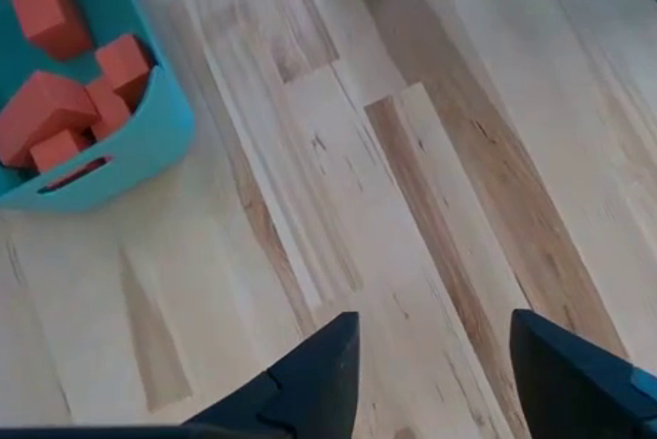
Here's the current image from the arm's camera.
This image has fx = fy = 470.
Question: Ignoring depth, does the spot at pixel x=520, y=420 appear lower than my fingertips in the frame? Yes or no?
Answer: Yes.

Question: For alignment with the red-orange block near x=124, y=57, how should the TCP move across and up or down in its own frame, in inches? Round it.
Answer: Move 7 inches to the left and 3 inches up.

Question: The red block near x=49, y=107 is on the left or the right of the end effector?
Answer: Left, as far as I can tell.

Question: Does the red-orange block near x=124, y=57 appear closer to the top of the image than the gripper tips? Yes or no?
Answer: Yes.

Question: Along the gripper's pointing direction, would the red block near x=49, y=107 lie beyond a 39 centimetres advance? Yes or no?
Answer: No

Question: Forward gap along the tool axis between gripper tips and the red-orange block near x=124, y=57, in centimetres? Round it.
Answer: Something like 23 centimetres.

